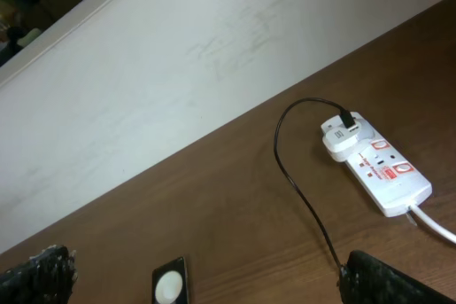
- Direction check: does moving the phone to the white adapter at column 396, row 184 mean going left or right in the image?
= right
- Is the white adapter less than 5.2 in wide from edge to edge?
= yes
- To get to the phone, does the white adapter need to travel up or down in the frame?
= down
